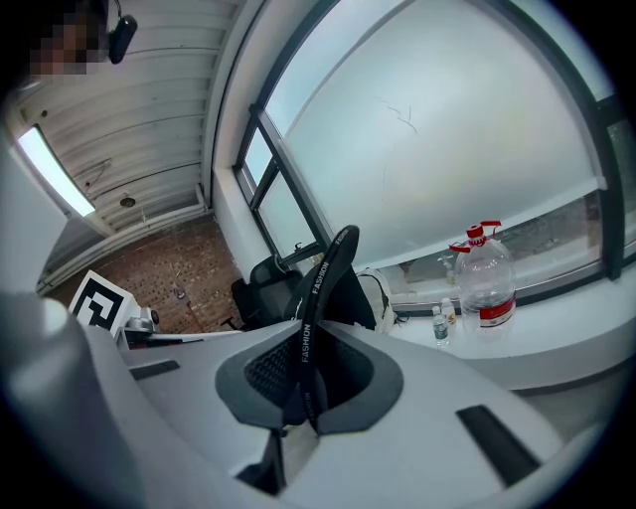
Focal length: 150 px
camera range to point (260, 129): 1.09 metres.
point (413, 157) depth: 0.57 metres.
range offset point (258, 150) behind point (419, 216): 0.80 metres.
